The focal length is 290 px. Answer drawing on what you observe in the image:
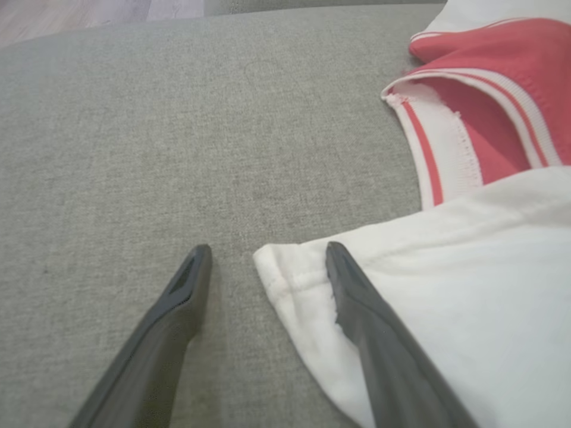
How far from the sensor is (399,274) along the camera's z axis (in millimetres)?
96

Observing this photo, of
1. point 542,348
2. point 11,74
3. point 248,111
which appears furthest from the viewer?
point 11,74

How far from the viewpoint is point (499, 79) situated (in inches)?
4.95

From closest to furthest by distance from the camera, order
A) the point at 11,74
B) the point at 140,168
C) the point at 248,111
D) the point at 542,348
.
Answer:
1. the point at 542,348
2. the point at 140,168
3. the point at 248,111
4. the point at 11,74

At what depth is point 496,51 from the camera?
13.5cm

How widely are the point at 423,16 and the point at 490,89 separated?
5.35 inches

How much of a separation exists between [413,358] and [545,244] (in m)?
0.07

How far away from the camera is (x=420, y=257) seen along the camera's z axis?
0.324ft

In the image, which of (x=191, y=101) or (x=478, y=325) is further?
(x=191, y=101)

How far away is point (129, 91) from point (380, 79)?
5.62 inches

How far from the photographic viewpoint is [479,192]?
4.22 inches

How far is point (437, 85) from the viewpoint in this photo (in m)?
0.14

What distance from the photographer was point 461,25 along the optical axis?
0.17m

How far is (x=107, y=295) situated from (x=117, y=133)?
0.08m

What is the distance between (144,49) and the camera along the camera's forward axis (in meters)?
0.19

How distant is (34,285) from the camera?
9.7 cm

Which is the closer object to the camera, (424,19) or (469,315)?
(469,315)

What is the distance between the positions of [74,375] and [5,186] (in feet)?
0.32

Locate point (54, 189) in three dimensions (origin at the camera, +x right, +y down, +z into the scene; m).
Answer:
(-0.102, -0.010, 0.119)

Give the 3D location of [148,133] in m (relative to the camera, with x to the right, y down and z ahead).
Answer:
(-0.068, -0.040, 0.138)

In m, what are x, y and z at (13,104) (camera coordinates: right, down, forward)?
(-0.164, -0.066, 0.157)

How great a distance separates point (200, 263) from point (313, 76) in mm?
127

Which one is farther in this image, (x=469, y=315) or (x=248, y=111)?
(x=248, y=111)
